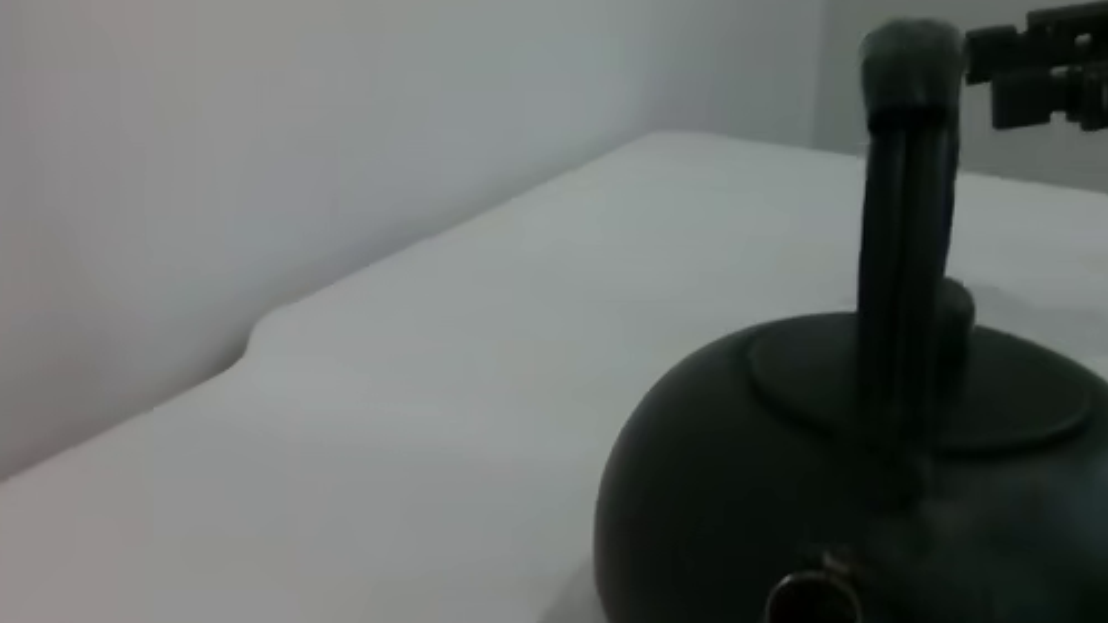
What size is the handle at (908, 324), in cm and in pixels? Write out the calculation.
Physical span ≈ 8.9 cm
Edges: (905, 497), (914, 21)
Span in the image = √((914 - 905)² + (497 - 21)²) = 476 px
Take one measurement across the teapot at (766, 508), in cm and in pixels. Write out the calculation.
Physical span ≈ 11.5 cm
Edges: (599, 593), (1065, 357)
Span in the image = √((1065 - 599)² + (593 - 357)²) = 522 px
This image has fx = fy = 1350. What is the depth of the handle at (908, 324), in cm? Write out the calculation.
Distance = focal length · physical span / span in the image = 1350 · 8.9 / 476 = 25.2 cm
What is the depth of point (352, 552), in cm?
39.2
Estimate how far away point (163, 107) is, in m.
0.471
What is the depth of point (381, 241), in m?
0.609
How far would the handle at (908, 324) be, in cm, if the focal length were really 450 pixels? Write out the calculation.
Distance = focal length · physical span / span in the image = 450 · 8.9 / 476 = 8.4 cm
